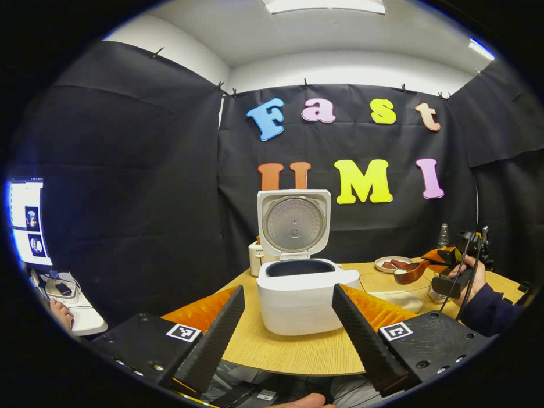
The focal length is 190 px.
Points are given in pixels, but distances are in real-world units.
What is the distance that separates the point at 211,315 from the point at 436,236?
120.8cm

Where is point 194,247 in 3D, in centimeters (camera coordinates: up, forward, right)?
(-25.2, 87.4, -40.2)

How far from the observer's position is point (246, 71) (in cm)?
129.1

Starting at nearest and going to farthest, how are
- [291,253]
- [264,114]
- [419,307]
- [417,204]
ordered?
[419,307] < [291,253] < [417,204] < [264,114]

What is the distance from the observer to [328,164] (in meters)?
0.976

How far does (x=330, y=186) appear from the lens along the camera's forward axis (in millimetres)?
963

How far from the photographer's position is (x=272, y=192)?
52.9 cm

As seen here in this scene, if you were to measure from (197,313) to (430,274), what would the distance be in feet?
2.566

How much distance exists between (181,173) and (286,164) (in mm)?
581

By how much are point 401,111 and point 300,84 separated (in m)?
0.725

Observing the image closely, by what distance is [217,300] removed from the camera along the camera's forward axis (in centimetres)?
11.3

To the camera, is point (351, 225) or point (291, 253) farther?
point (351, 225)

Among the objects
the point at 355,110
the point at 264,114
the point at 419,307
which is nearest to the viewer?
the point at 419,307

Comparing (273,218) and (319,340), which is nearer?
(319,340)

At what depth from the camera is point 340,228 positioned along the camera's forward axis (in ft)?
3.058

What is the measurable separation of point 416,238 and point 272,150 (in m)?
1.038

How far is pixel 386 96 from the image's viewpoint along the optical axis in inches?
33.37

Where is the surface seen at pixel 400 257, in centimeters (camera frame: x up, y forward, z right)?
(-29.2, 68.6, 59.6)

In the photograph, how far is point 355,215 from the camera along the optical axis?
915mm

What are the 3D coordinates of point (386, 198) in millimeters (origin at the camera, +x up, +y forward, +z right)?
(36, 875, 621)

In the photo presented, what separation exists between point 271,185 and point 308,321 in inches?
33.13

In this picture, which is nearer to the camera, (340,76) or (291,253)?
(291,253)

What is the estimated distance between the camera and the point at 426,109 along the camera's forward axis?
29.49 inches
